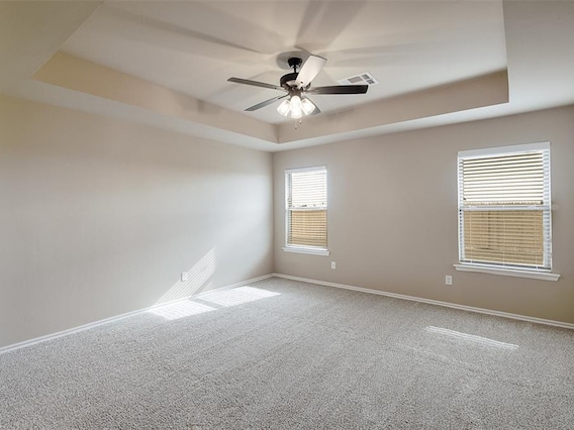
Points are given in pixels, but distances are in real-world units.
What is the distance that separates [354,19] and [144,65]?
202cm

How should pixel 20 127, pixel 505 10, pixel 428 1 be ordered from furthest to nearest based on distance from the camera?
pixel 20 127
pixel 428 1
pixel 505 10

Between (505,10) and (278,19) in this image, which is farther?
(278,19)

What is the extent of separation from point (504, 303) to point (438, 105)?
2521 mm

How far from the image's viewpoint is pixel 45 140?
10.7 ft

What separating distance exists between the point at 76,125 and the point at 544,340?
17.6 ft

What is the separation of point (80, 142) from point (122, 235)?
1.17m

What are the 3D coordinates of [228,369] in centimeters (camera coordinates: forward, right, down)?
(264, -48, 128)

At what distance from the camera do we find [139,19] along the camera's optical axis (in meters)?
2.39

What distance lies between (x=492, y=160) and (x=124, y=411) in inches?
181

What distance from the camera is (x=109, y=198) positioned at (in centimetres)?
377

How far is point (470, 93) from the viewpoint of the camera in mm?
3676

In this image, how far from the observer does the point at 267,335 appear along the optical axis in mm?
3354

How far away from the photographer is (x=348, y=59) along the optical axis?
121 inches

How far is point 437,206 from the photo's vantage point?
176 inches

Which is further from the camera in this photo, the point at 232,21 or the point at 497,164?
the point at 497,164

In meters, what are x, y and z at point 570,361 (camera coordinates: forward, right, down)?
(2.87, 2.43, 1.26)

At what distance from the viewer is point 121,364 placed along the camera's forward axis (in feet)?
8.86

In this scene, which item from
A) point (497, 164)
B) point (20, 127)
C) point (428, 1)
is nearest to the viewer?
point (428, 1)

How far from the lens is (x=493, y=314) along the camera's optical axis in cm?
405

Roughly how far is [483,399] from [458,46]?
2830mm

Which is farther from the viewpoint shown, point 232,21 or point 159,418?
point 232,21

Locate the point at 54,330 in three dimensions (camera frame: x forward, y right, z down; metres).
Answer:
(3.26, -2.43, 1.21)
